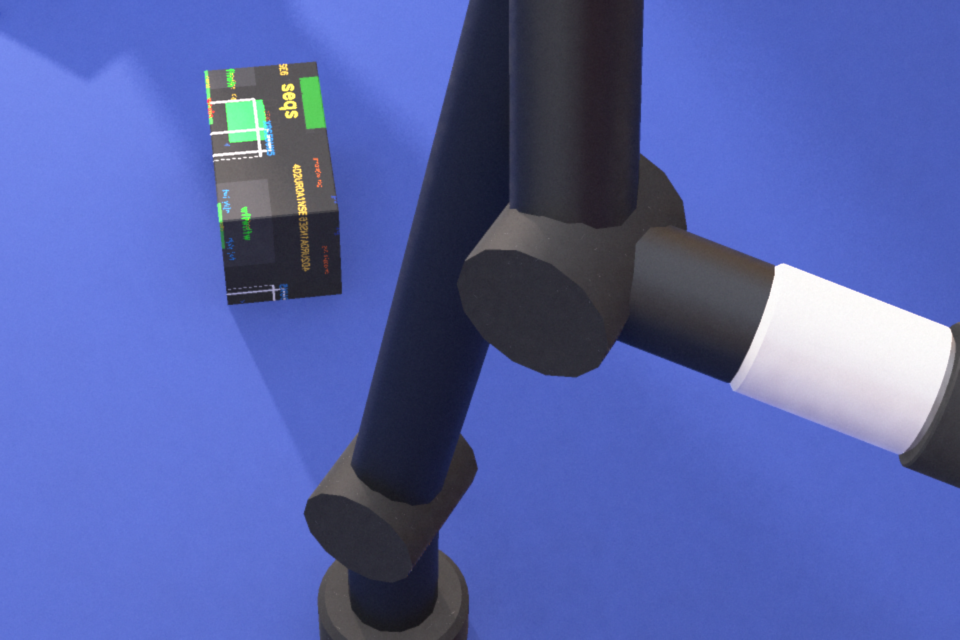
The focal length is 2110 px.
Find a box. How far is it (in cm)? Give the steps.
Location: (274, 183)
Endpoints: (264, 66), (286, 298)
Apparent size = sqrt((286 - 264)**2 + (298 - 66)**2) = 233 px
True size ~ 15.0 cm
Distance from the camera = focal length * true size / apparent size = 2110 * 15.0 / 233 = 135.8 cm
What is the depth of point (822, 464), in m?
1.224
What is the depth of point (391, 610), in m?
1.086
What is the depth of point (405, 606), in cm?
108.5
